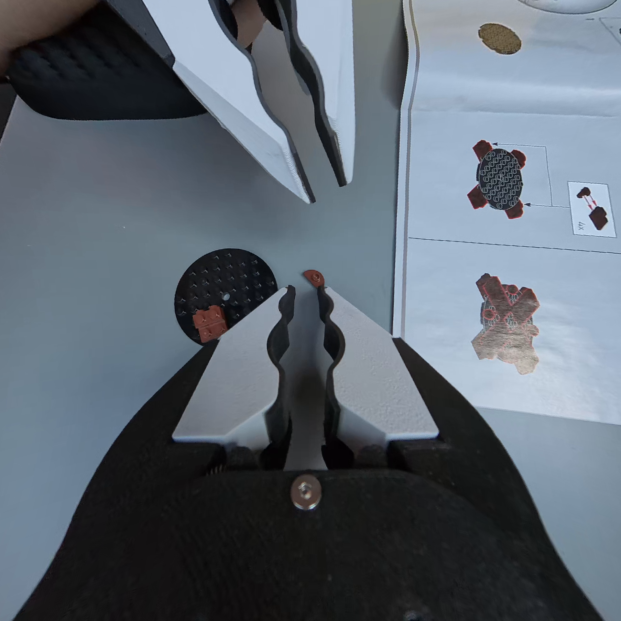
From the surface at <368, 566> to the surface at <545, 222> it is 0.204m.
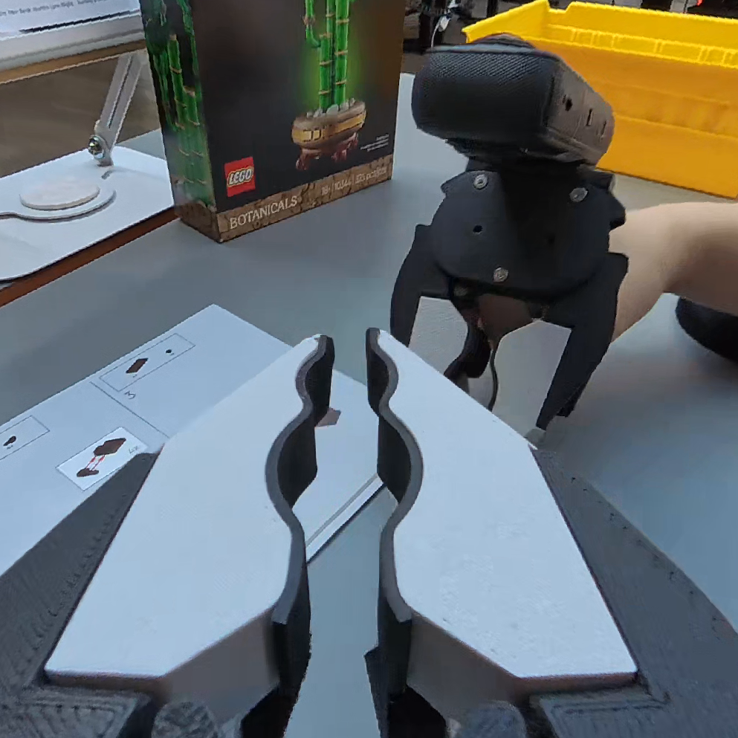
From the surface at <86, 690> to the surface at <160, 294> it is 0.370m.
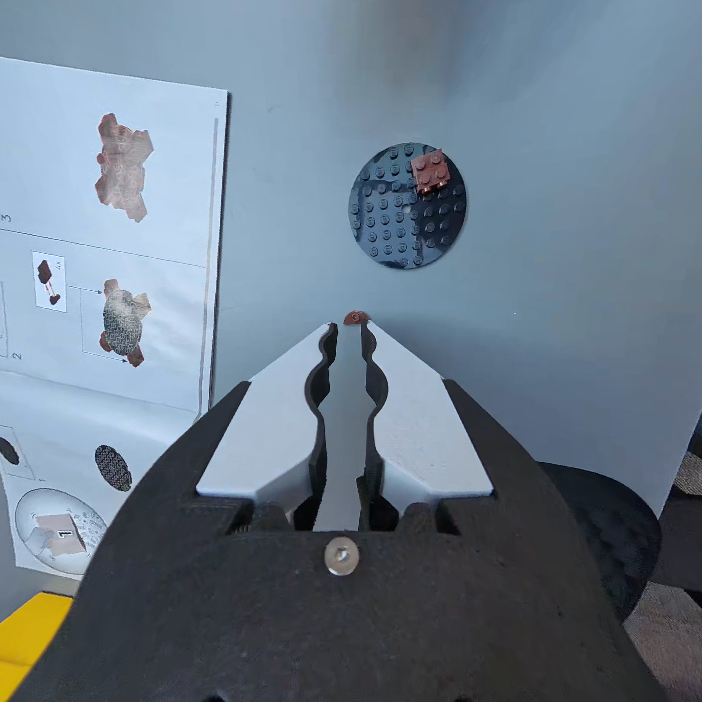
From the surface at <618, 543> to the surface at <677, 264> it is 0.163m.
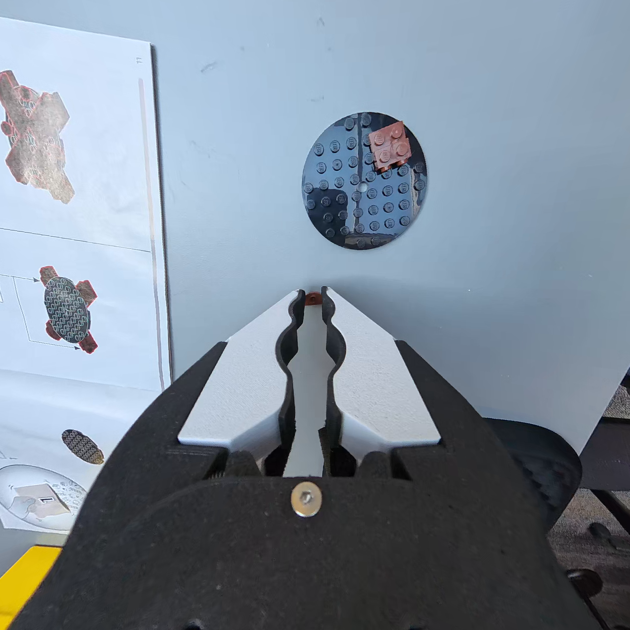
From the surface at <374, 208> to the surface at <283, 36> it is 0.085m.
